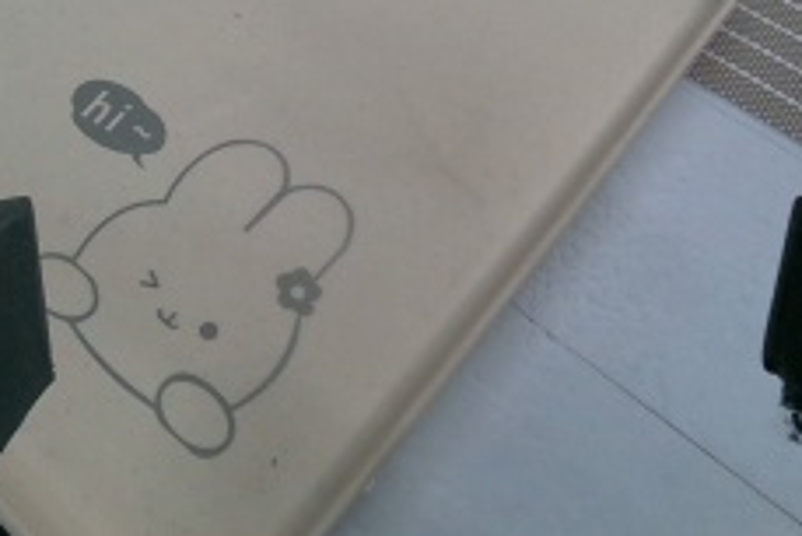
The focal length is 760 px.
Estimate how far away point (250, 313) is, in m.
0.19
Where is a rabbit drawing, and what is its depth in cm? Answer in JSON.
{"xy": [197, 289], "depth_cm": 18.9}
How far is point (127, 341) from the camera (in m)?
0.18
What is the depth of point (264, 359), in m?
0.18
